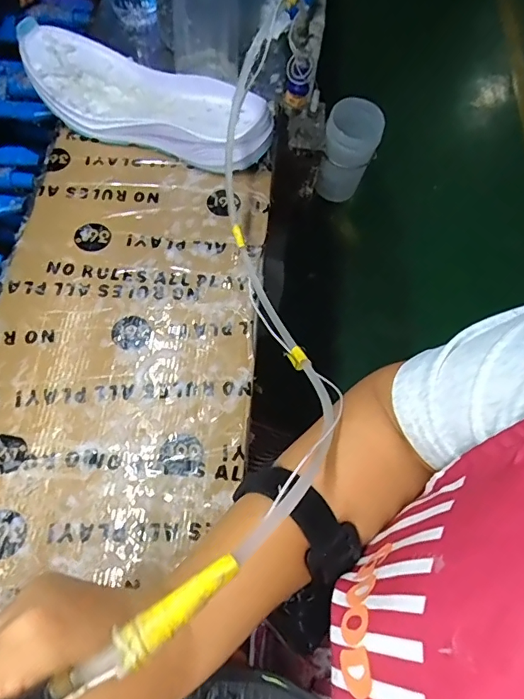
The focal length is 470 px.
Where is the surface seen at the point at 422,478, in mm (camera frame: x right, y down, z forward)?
(97, 78, 286)

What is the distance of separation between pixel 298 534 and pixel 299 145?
0.521 meters

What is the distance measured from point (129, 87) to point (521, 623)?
1.865 ft

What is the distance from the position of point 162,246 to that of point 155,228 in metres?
0.022

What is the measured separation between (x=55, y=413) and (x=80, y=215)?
0.664 feet

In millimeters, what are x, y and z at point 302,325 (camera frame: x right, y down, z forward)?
(120, -72, 1395)

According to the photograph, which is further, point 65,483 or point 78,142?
point 78,142

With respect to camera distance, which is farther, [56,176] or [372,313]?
[372,313]

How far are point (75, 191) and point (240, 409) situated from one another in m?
0.283

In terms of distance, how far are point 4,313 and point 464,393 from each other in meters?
0.383

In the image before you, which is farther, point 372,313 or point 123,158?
point 372,313

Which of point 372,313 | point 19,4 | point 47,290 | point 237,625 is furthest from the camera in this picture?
point 372,313

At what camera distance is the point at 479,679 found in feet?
0.528

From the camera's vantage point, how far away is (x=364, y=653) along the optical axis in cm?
20.3

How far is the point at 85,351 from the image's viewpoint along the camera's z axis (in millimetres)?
411

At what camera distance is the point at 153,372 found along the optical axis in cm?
40.8

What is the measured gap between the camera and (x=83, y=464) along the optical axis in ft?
1.226

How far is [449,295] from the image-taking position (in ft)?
5.617

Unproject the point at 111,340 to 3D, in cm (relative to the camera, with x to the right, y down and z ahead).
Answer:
(-13.3, -0.8, 41.7)

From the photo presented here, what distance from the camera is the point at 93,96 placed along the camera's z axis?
0.505m

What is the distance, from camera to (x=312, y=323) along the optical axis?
1.395m

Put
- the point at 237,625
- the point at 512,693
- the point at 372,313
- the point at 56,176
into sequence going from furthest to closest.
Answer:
the point at 372,313 > the point at 56,176 > the point at 237,625 > the point at 512,693

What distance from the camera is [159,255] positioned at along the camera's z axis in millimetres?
457
